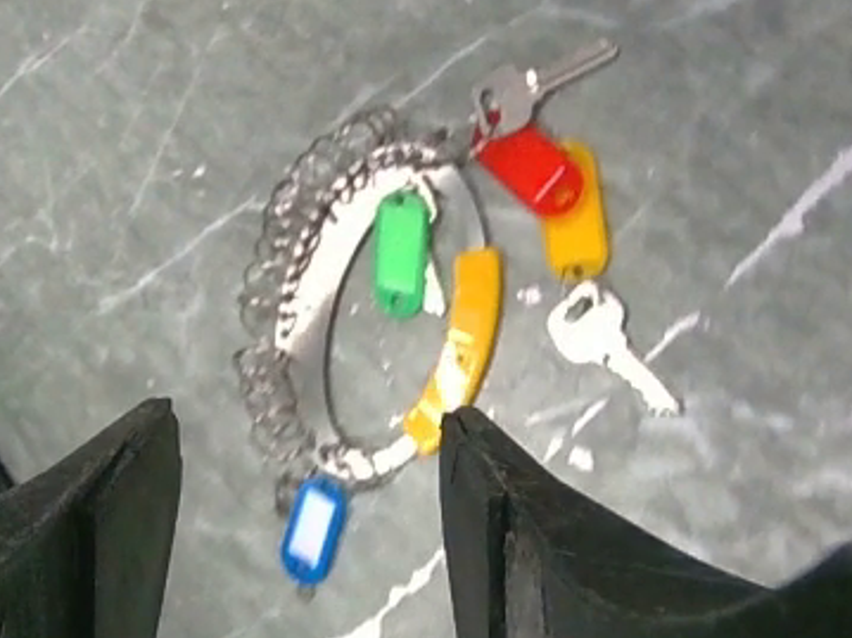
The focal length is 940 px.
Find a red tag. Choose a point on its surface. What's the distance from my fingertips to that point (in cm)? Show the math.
Where the fingertips would meet: at (325, 412), depth ≈ 14.9 cm
Red tag: at (530, 164), depth ≈ 32.3 cm
Forward = object depth - fingertip depth = 32.3 - 14.9 = 17.4 cm
Right of the fingertips ≈ 6.7 cm
Down from the fingertips ≈ -6.6 cm
Straight-line distance = sqrt(forward^2 + right^2 + down^2) = sqrt(17.4^2 + 6.7^2 + (-6.6)^2) = 19.8 cm
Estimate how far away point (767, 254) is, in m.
0.286
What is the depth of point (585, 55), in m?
0.313
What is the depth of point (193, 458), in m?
0.428
